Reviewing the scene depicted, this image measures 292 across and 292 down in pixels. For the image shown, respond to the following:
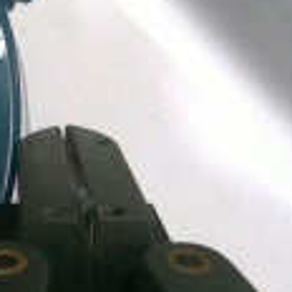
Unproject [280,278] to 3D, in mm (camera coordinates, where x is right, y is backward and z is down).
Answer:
(36, -167, 37)

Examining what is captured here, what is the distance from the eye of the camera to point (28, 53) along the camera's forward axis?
0.566ft

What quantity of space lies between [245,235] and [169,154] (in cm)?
3.1

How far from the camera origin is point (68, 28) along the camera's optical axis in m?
0.18

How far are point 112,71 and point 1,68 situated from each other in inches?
3.58

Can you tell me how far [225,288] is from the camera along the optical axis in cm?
7.0

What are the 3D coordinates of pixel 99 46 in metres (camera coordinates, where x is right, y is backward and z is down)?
(-0.015, -0.177, -0.032)

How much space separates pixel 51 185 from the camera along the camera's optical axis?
0.09 m

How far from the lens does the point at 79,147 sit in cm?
10.6

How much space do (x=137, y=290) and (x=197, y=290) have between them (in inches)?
0.42

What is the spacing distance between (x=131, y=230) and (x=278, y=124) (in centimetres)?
10.9

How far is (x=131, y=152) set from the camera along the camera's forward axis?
0.17m

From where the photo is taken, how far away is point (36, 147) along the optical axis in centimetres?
10.4

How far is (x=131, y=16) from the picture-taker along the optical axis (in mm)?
181

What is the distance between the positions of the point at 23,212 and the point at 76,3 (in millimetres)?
116

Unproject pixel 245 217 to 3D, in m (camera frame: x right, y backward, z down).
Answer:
(0.028, -0.170, 0.021)

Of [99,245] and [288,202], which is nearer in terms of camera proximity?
[99,245]

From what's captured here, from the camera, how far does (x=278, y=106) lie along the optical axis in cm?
18.1

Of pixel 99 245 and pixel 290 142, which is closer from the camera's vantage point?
pixel 99 245

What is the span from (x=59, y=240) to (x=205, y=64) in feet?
0.38
